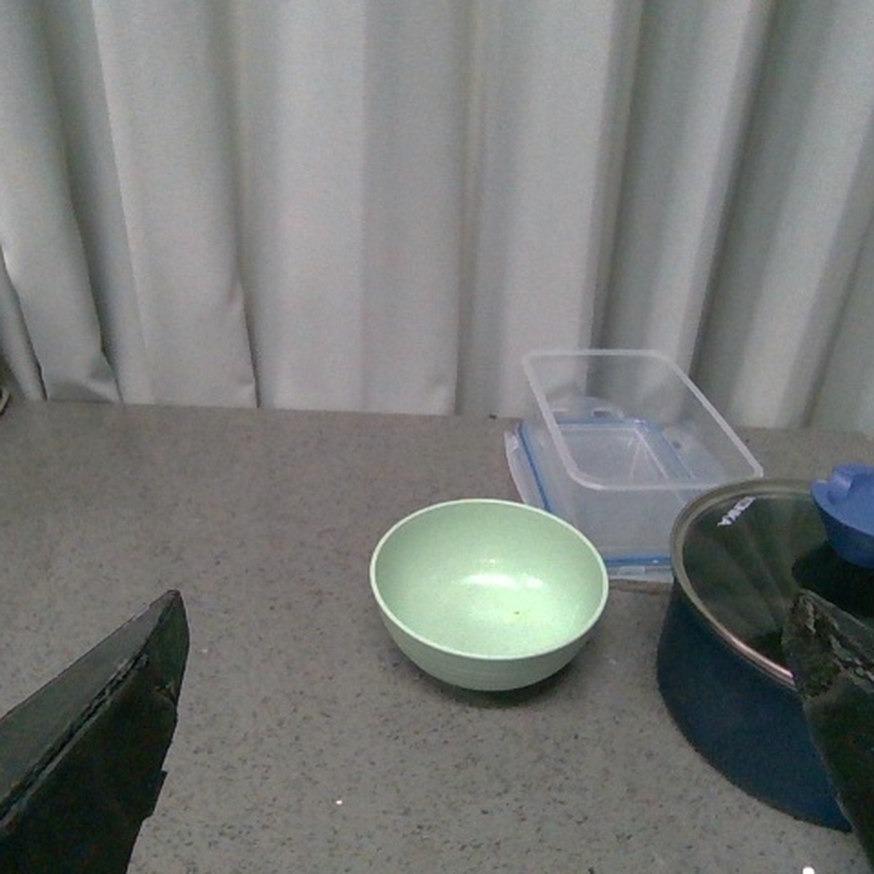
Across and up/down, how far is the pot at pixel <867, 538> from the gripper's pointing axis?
right 193 mm; down 125 mm
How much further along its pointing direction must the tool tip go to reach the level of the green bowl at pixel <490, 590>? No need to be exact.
approximately 287 mm
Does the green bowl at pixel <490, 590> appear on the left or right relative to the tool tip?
right
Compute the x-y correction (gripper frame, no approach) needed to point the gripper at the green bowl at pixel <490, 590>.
right 42 mm; down 250 mm
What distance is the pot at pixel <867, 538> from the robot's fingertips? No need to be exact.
approximately 292 mm
